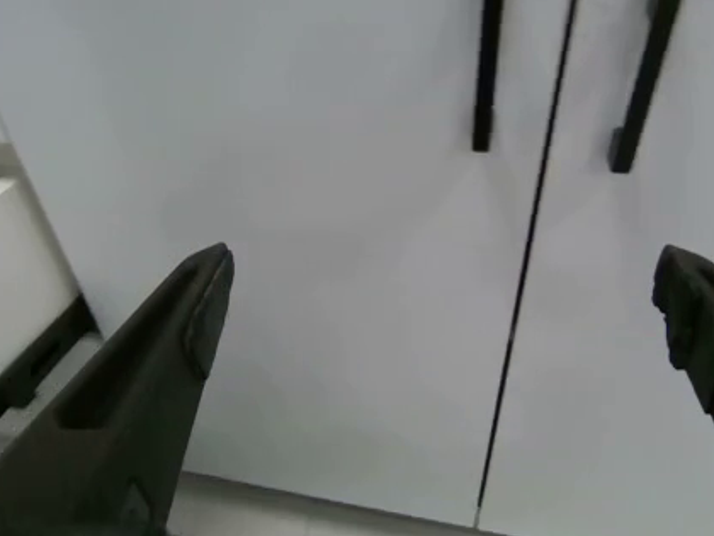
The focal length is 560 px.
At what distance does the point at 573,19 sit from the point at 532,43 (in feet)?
0.074

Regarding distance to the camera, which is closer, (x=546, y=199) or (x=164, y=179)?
(x=546, y=199)

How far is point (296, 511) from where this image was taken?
65.0cm

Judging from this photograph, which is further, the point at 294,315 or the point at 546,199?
the point at 294,315

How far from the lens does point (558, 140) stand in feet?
1.029

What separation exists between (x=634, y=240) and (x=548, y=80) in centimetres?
11.8

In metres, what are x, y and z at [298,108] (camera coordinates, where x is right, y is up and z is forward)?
(-0.037, 0.102, 0.361)

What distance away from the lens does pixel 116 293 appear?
0.521m

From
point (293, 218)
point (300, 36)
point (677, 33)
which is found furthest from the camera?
point (293, 218)

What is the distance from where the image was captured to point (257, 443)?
0.618 meters

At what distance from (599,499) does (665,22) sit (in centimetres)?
42.7

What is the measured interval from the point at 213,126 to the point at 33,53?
0.124 meters

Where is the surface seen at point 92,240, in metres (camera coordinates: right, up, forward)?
(-0.221, 0.023, 0.488)

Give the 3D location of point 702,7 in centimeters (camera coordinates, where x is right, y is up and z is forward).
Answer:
(16.9, 12.8, 25.7)

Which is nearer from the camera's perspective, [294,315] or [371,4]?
[371,4]

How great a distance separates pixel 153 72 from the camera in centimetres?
37.1

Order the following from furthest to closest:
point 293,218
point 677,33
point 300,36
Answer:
1. point 293,218
2. point 300,36
3. point 677,33

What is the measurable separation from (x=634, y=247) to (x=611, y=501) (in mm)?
287

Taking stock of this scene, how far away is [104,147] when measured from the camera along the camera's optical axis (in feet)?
1.383

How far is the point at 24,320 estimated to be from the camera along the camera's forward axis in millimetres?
472

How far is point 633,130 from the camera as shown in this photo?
0.914 ft

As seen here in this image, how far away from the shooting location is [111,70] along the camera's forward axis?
378 mm

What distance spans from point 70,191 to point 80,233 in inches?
1.67
